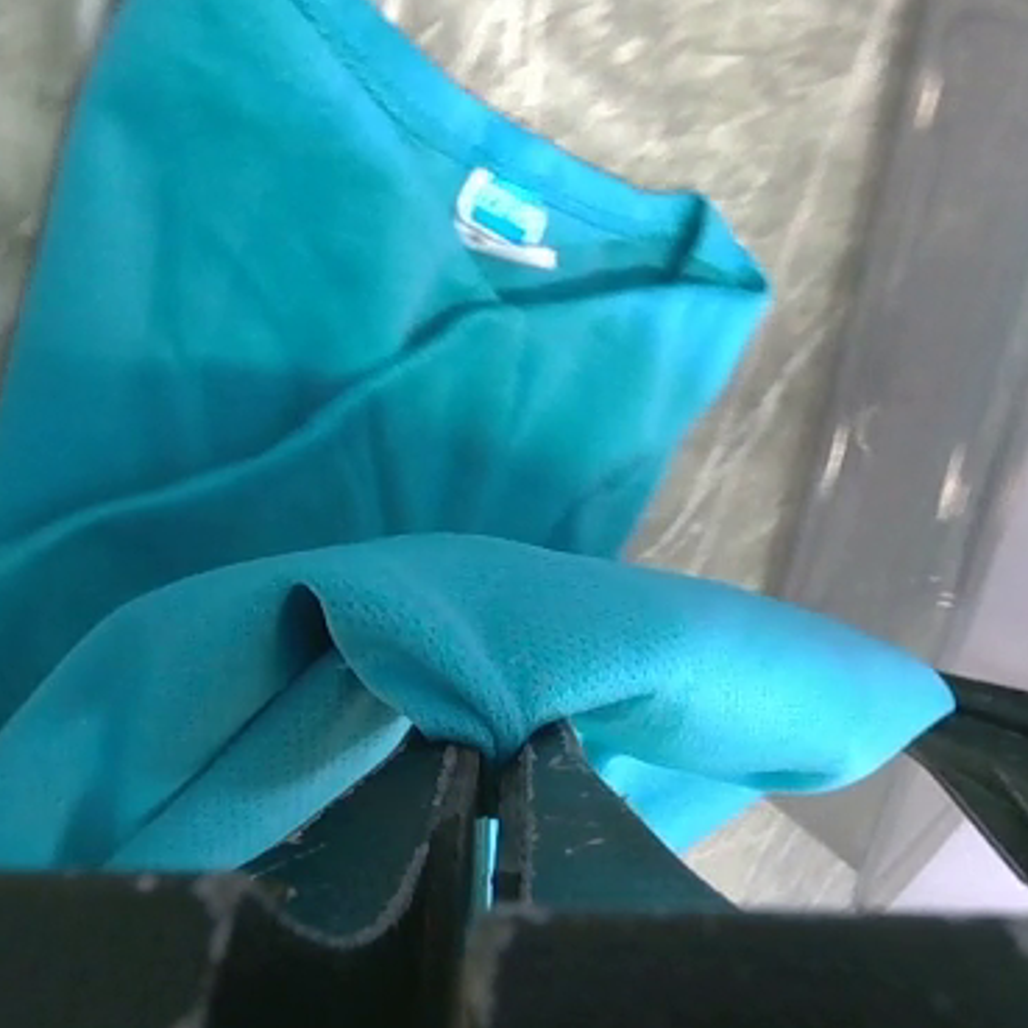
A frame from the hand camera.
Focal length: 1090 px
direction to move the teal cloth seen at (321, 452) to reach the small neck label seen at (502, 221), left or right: right
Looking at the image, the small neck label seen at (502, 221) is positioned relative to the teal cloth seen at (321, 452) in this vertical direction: up.
